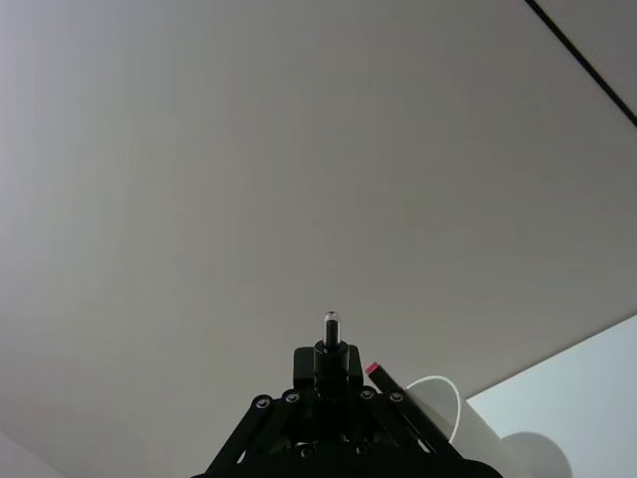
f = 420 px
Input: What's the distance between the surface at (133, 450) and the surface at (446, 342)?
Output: Estimated: 56.0 centimetres.
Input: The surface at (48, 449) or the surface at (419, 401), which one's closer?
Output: The surface at (419, 401) is in front.
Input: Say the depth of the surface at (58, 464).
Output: Approximately 77.1 centimetres.
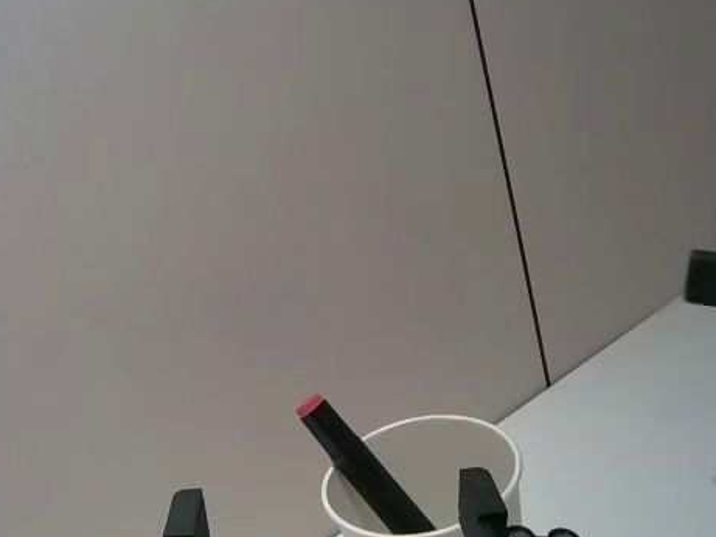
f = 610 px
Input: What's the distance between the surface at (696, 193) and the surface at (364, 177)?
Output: Estimated: 39.6 centimetres.
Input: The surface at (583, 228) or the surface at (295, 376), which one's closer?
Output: The surface at (295, 376) is in front.
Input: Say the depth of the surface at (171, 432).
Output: Approximately 35.3 centimetres.
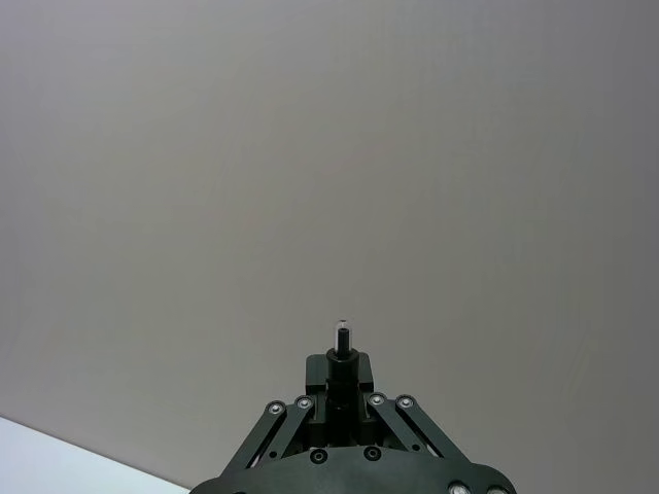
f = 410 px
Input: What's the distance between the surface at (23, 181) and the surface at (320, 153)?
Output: Estimated: 40.0 centimetres.
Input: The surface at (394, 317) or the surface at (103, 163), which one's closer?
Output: The surface at (394, 317) is in front.
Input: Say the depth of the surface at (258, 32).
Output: Approximately 32.4 centimetres.
